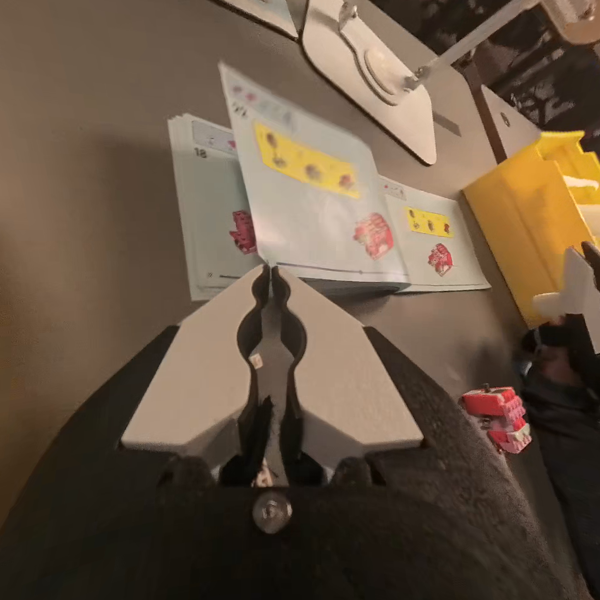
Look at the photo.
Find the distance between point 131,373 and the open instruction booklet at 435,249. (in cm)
35.5 cm
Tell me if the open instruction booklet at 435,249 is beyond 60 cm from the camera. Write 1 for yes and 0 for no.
0
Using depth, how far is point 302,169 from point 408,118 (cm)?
27.9 cm
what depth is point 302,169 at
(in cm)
22.0 cm
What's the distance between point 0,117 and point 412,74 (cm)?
49.7 cm
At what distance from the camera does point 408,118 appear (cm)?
41.6 cm
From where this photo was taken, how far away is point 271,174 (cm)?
19.6 cm
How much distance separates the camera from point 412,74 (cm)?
45.8 cm
